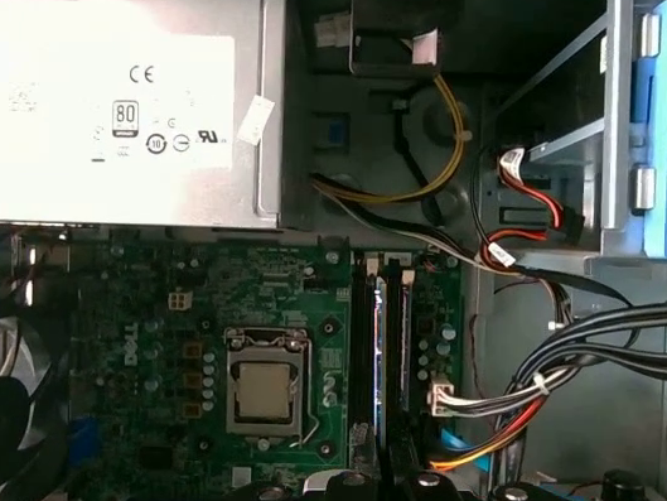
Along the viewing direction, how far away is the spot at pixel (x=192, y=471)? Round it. 31 cm
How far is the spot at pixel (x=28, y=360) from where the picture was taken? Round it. 24 cm
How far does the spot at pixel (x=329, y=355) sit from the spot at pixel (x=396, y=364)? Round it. 4 cm
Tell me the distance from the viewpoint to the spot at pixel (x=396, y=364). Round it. 29 cm
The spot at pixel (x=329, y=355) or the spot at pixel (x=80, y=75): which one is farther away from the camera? the spot at pixel (x=329, y=355)
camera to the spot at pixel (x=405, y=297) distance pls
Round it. 29 cm
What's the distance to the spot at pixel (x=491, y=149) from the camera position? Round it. 30 cm
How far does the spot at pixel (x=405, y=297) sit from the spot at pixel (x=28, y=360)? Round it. 19 cm
